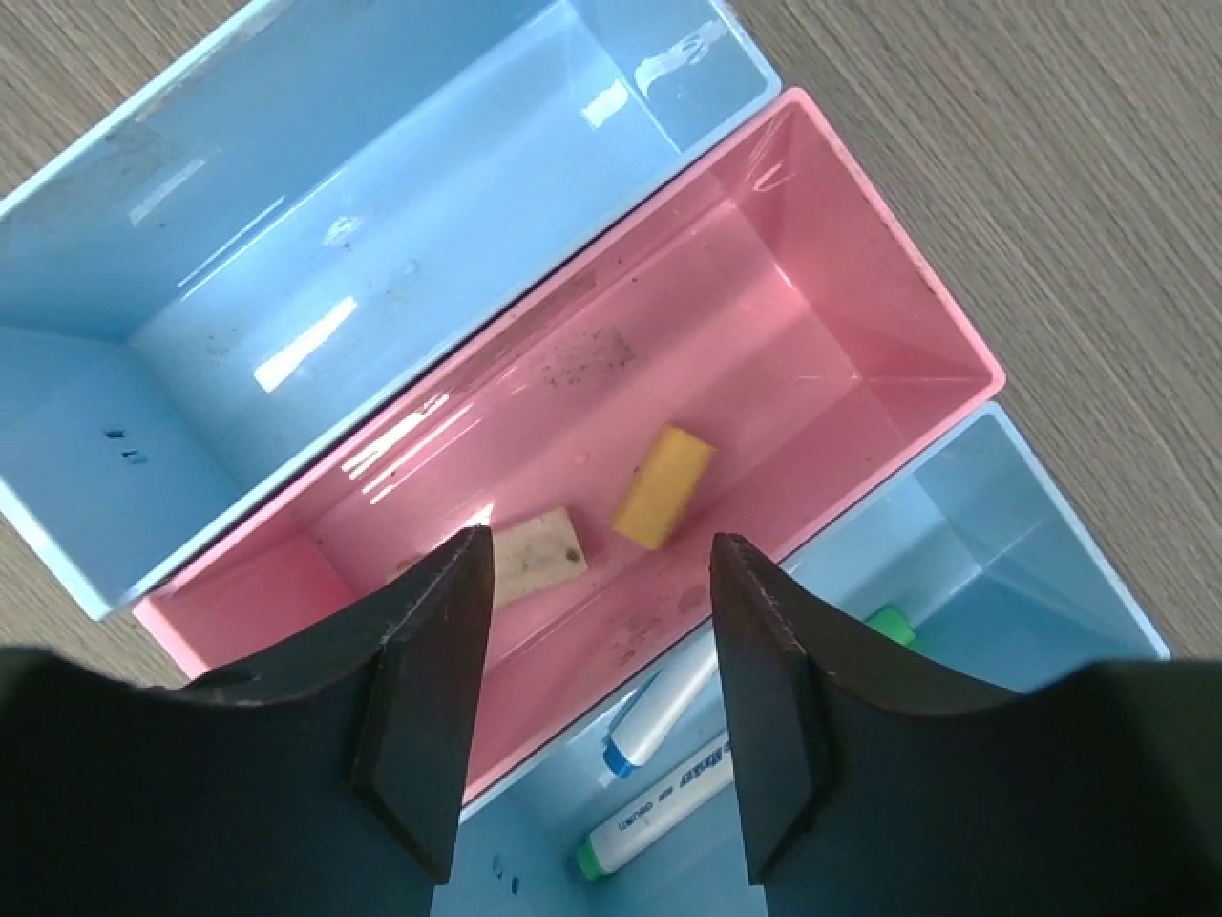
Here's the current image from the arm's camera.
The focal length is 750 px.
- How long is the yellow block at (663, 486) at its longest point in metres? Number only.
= 0.032
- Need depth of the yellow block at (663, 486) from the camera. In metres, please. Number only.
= 0.196
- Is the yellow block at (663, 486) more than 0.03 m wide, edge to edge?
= Nope
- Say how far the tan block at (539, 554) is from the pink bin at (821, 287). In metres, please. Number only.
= 0.106
